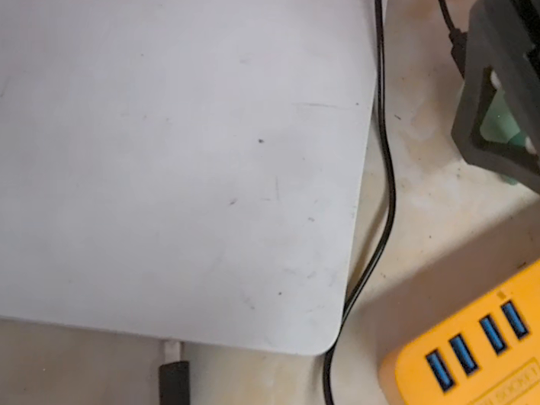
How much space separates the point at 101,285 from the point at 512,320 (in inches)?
5.39

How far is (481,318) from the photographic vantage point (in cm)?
16.1

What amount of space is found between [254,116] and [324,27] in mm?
47

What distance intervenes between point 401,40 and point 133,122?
0.116 meters

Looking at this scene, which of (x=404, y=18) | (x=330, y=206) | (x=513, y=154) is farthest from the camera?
(x=404, y=18)

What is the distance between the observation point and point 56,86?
0.209 metres

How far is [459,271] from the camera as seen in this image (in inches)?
7.71

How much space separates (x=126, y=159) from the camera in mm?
200

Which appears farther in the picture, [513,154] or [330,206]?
[330,206]

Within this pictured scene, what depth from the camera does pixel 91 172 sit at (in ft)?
0.653

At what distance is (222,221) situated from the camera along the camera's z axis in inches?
7.55

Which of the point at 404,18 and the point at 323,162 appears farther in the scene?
the point at 404,18

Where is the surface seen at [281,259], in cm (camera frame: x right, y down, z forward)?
(0.6, 1.9, 18.7)

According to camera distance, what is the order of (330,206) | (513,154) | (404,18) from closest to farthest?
(513,154)
(330,206)
(404,18)

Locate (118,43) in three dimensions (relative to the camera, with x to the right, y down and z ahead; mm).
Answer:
(-51, -54, 213)

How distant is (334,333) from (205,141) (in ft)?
0.262

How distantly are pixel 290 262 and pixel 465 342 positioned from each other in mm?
66

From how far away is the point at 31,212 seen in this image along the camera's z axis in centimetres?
19.6

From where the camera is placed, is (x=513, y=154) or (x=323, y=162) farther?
(x=323, y=162)

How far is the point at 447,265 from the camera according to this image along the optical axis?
19.7 centimetres

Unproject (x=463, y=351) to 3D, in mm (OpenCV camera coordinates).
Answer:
(63, 46, 159)

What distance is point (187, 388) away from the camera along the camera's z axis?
0.185 meters

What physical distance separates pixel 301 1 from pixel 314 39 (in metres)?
0.017
